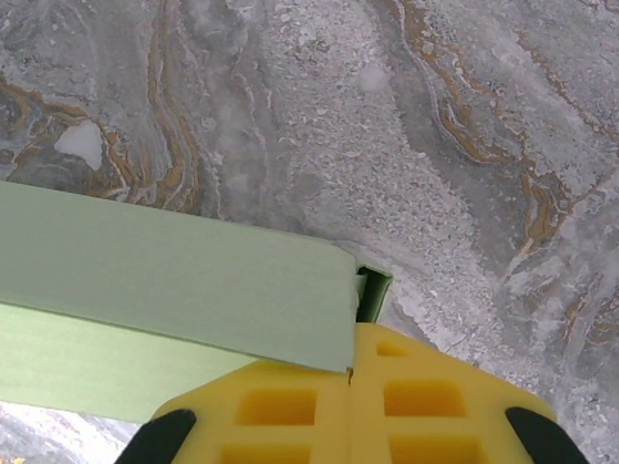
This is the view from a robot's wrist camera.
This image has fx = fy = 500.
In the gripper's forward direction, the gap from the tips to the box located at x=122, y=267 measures 6 mm.
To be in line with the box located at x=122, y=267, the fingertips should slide 42 mm left.
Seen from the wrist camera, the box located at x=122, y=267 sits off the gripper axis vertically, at 15 mm up.
